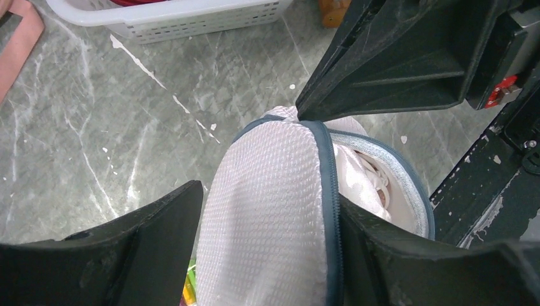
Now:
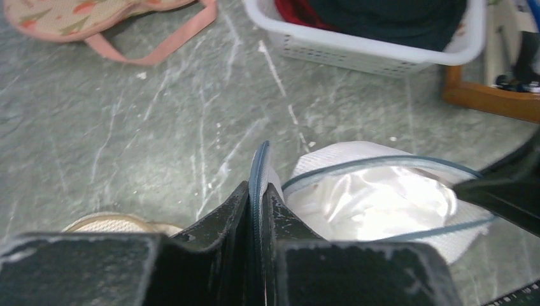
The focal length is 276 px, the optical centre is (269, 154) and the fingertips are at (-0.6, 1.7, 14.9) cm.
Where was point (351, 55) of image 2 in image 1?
[208, 17]
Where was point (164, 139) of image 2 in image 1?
[50, 191]
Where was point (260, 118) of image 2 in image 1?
[147, 122]
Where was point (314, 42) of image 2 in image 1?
[157, 19]
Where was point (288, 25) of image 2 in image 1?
[118, 11]
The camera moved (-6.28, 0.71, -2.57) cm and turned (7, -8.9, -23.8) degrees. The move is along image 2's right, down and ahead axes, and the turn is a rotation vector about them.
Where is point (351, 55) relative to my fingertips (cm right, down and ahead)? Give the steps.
In image 1: (208, 17)
Lens distortion: small
Without the rotation = (208, 17) rotated by (-7, 8.9, 23.8) degrees = (303, 53)
Parallax in x = 303 - 351 = -48 px
Pixels from centre = 303 - 269 = 34 px
Depth = (focal length * move right - pixels from centre * move ahead) / parallax = (276 * (-6.28) - 34 * (-2.57)) / (-48) = (-1733.28 - (-87.38)) / (-48) = -1645.9 / (-48) = 34.3 cm
Right of the camera ~ 10.3 cm
Down from the camera ~ -12.4 cm
Offset = (right, down, depth) - fingertips = (10.3, -12.4, 34.3) - (-0.6, 1.7, 14.9) = (10.9, -14.1, 19.4) cm
Would the fingertips close on that exact spot? no
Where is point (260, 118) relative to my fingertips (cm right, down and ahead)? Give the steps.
In image 1: (147, 122)
Lens distortion: small
Without the rotation = (147, 122) rotated by (-7, 8.9, 23.8) degrees = (210, 121)
Parallax in x = 210 - 260 = -50 px
Pixels from centre = 210 - 269 = -59 px
Depth = (focal length * move right - pixels from centre * move ahead) / parallax = (276 * (-6.28) - (-59) * (-2.57)) / (-50) = (-1733.28 - 151.63) / (-50) = -1884.91 / (-50) = 37.7 cm
Right of the camera = (x - centre x) * depth / focal length = (260 - 269) * 37.7 / 276 = -1.2 cm
Down from the camera = (y - centre y) * depth / focal length = (118 - 154) * 37.7 / 276 = -4.9 cm
Offset = (right, down, depth) - fingertips = (-1.2, -4.9, 37.7) - (-0.6, 1.7, 14.9) = (-0.6, -6.6, 22.8) cm
Would the fingertips close on that exact spot? no
